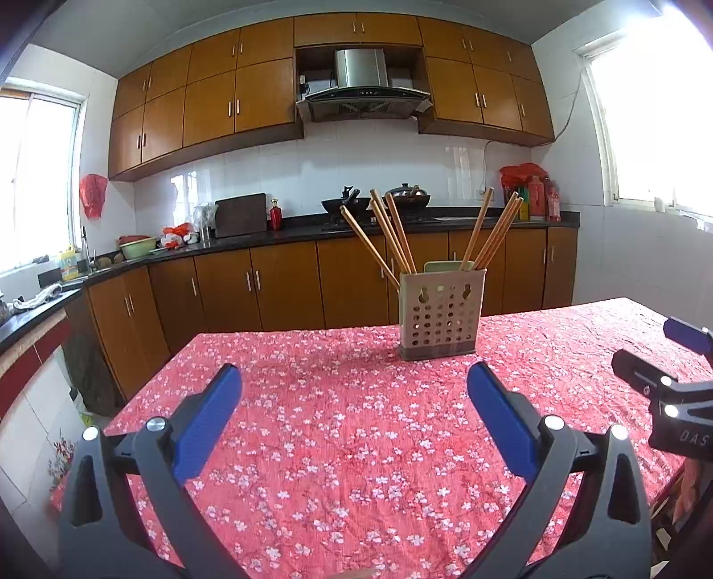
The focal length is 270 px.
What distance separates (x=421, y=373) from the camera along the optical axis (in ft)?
1.272

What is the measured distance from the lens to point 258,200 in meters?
1.886

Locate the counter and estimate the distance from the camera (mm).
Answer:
(312,446), 262 mm

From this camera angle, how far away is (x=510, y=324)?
51.2 cm

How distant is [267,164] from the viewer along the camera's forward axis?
6.121ft

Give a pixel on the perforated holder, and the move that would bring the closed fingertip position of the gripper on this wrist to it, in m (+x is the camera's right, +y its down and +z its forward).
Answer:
[441, 314], offset (0.132, 0.001, 0.274)

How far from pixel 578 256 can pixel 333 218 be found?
1.903 meters

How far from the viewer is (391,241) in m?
0.319

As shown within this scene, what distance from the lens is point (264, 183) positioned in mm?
1901

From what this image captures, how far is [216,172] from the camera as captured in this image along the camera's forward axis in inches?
72.58

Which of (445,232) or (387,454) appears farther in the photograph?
(445,232)

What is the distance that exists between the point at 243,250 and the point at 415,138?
1.538 meters

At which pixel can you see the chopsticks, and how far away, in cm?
[400,231], 33.6 cm

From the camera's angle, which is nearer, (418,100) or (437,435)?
(437,435)

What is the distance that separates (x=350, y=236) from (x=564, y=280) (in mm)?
1665

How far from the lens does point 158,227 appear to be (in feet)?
6.247

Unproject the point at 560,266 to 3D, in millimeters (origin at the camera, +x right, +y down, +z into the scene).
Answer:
(1528, -182, 1621)

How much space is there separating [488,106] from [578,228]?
1.145 m

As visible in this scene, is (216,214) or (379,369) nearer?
(379,369)

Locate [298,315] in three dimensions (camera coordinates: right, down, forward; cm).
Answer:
(-33.6, 14.5, 159.1)
